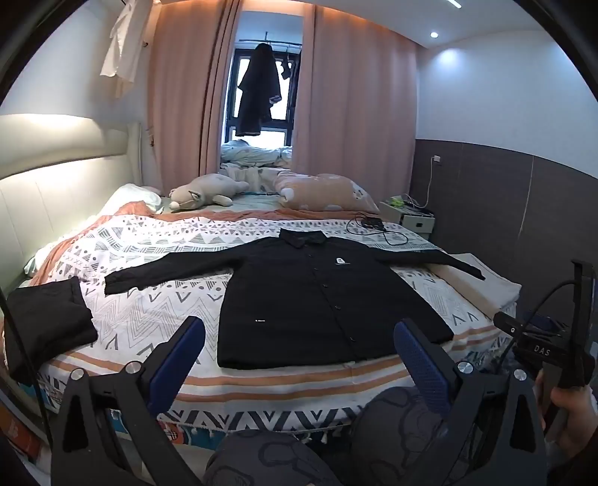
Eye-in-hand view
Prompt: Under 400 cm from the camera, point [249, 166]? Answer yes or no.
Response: Yes.

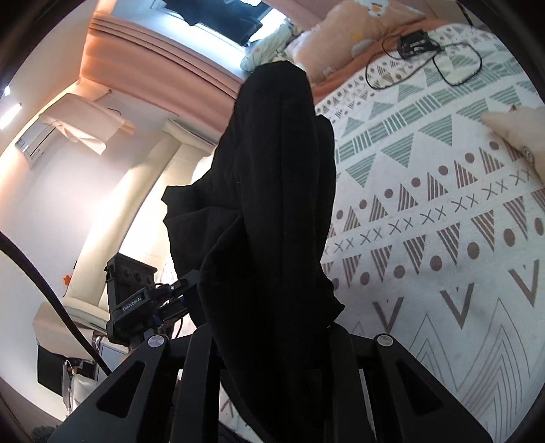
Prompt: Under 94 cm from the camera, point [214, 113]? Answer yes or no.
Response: No.

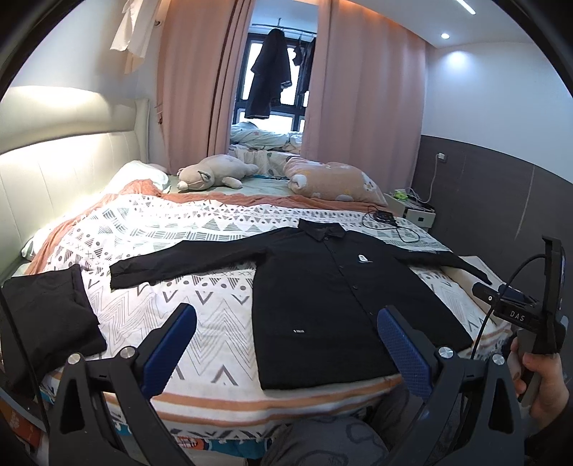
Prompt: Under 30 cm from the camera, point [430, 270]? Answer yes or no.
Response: No.

